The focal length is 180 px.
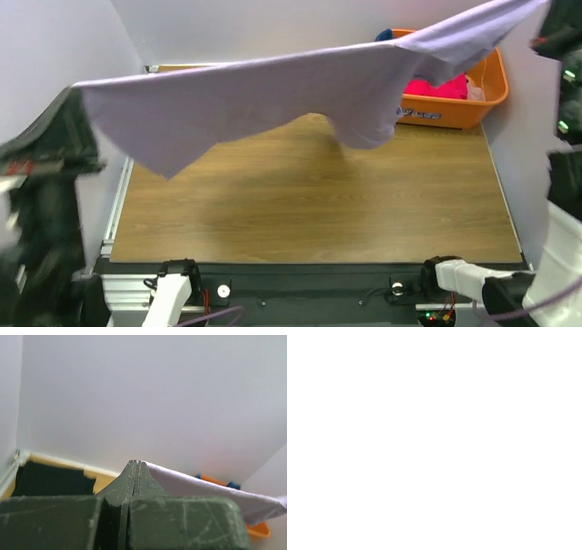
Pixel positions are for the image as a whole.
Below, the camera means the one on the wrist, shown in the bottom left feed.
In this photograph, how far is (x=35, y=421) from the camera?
27.22 inches

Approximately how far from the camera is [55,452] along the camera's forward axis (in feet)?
2.572

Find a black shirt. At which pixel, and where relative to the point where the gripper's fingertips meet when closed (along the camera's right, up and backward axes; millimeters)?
(49,479), offset (-362, -117, -526)

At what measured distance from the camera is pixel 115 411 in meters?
0.704

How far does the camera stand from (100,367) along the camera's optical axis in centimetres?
60.4

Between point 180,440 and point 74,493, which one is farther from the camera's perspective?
point 180,440

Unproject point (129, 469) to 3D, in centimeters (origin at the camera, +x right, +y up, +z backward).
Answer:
(-1.0, -1.6, -11.9)

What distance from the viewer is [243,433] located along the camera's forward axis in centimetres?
83.4

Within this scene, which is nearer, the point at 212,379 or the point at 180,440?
the point at 212,379

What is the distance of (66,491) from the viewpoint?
666 mm

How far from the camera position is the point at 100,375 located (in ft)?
2.030

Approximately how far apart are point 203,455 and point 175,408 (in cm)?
31.0

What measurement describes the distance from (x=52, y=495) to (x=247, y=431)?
0.884 metres

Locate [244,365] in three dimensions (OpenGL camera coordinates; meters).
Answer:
(0.372, 0.297, -0.650)

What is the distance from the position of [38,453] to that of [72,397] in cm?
32.4

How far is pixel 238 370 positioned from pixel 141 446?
49.3 centimetres

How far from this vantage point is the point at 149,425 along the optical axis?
75.5 centimetres

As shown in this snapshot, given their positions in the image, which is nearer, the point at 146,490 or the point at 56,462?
the point at 146,490
